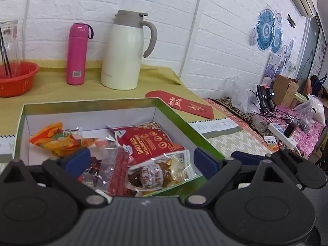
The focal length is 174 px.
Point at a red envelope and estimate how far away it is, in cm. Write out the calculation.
Location: (181, 104)
Opposite edges: (147, 93), (213, 114)
Size in pixels = sqrt((213 - 147)^2 + (114 - 93)^2) = 69 px
True size ≈ 22.9 cm
Distance from the camera = focal length * true size / size in pixels = 174 * 22.9 / 69 = 57.7 cm
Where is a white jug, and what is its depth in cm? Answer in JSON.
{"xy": [123, 52], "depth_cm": 51.7}
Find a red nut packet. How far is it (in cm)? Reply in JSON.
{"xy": [151, 142], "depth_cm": 29.7}
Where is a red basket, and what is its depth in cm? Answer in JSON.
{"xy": [12, 79], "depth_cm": 33.6}
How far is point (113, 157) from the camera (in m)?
0.215
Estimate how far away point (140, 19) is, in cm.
49.1
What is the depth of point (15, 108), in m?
0.332
